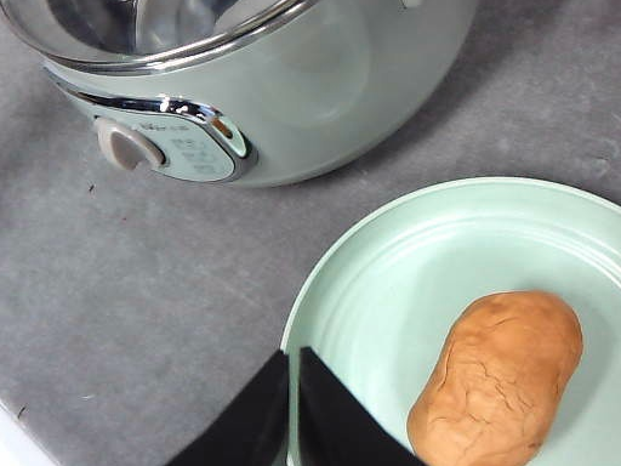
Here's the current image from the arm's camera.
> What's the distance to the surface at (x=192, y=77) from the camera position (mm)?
229
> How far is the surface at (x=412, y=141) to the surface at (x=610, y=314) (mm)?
139
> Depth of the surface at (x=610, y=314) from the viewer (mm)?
260
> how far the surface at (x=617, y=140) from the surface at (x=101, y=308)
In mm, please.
320
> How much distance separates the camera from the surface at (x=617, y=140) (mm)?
292
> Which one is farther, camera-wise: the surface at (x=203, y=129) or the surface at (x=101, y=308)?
surface at (x=101, y=308)
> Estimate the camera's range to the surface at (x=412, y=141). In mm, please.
328
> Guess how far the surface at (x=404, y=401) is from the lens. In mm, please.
277
